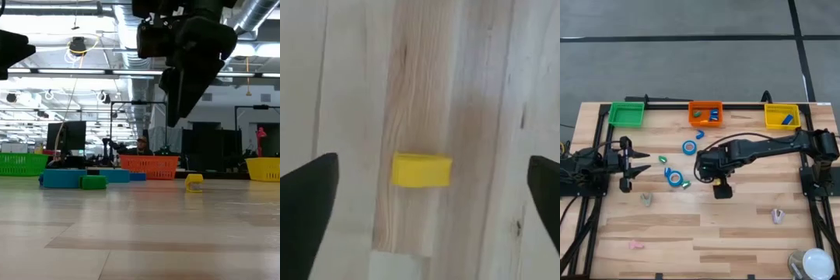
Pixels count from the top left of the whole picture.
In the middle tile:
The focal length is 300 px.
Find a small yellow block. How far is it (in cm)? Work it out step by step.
Position in the image: (422, 169)
Edge pixels: (392, 169), (449, 173)
Span in the image = √((449 − 392)² + (173 − 169)²) = 57 px
Actual span ≈ 3.6 cm
Depth = focal length × actual span / span in the image = 300 × 3.6 / 57 = 18.9 cm
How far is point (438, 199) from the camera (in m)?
0.208
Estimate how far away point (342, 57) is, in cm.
19.8
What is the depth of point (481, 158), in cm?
20.4
